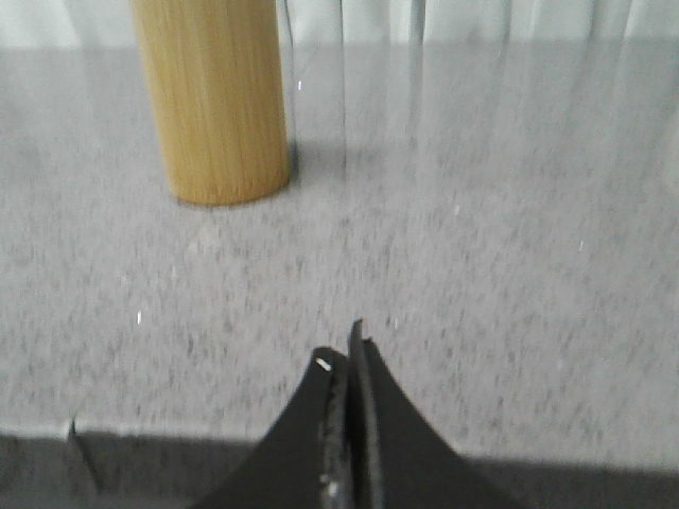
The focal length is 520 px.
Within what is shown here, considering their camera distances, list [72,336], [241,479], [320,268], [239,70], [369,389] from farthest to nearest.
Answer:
[239,70]
[320,268]
[72,336]
[369,389]
[241,479]

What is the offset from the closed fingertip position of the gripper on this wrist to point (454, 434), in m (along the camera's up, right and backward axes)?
(-0.032, 0.037, -0.059)

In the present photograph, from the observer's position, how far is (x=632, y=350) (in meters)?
0.206

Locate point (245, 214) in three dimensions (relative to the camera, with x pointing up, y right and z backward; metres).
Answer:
(0.017, -0.054, -0.314)

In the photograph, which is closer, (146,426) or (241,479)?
(241,479)

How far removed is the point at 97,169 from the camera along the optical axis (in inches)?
15.04

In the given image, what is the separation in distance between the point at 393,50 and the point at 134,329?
0.562m

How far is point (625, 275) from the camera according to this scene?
0.248 m

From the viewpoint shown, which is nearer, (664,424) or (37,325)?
(664,424)

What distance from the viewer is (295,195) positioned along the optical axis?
33.4 cm

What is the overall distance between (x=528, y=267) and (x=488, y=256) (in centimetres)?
2.0

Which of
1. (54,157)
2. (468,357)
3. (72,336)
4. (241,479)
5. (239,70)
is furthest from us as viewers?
(54,157)

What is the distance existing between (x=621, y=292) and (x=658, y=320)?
2.1 cm

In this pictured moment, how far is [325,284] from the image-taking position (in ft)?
0.823

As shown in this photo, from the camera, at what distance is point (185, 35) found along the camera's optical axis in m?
0.270

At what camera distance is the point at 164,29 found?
0.886 ft

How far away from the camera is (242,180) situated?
316 millimetres

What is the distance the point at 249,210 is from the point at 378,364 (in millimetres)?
229

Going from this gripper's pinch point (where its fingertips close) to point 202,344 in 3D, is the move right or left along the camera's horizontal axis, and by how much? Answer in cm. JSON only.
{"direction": "left", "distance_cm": 5.9}

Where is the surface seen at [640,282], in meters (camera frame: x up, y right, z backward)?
(-0.019, 0.140, -0.243)

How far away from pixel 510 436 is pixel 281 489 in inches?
5.19

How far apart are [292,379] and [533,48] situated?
60.3cm

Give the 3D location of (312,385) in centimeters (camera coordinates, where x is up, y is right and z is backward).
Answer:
(-2.6, -0.4, -9.4)

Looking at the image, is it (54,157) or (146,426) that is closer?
(146,426)

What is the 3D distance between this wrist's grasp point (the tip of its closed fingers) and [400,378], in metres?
0.087

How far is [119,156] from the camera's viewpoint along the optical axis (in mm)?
403

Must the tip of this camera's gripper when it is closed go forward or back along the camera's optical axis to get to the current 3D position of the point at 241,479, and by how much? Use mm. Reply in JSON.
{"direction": "back", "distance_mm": 49}
